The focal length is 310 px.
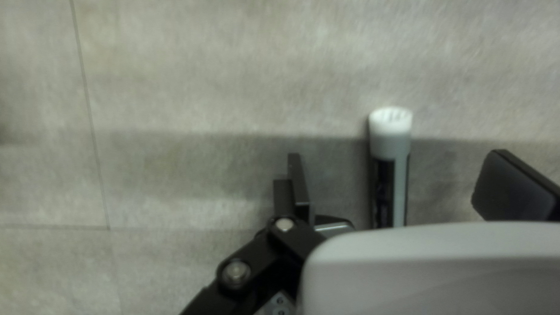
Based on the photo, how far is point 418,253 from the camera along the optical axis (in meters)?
0.07

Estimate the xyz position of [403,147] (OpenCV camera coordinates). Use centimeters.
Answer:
(5.7, -0.5, 14.2)

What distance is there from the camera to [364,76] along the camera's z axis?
137 millimetres

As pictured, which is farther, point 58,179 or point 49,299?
point 49,299

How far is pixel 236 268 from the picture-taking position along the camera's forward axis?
3.75 inches

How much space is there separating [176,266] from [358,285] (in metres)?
0.13

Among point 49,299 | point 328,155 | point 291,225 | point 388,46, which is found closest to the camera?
point 291,225

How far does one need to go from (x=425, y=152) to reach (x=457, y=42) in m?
0.05

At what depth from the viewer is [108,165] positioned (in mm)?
143

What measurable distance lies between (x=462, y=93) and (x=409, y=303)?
0.12 m

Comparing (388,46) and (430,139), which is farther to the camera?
(430,139)

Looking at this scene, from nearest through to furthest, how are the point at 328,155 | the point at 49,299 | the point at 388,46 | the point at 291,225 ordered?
1. the point at 291,225
2. the point at 388,46
3. the point at 328,155
4. the point at 49,299

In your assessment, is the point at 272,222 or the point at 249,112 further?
the point at 249,112

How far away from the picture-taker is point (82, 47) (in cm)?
12.0

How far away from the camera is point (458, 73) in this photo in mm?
141

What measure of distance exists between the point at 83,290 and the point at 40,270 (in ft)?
0.08

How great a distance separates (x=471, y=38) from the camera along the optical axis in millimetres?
134

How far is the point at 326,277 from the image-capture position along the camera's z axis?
72mm

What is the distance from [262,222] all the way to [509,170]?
0.379 ft

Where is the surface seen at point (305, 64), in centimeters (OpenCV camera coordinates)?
(1.1, -4.0, 13.1)

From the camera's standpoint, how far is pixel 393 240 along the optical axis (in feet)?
0.26

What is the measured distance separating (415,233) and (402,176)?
0.236 feet

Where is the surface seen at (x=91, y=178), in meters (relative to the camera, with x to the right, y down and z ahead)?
(-0.087, 0.009, 0.146)
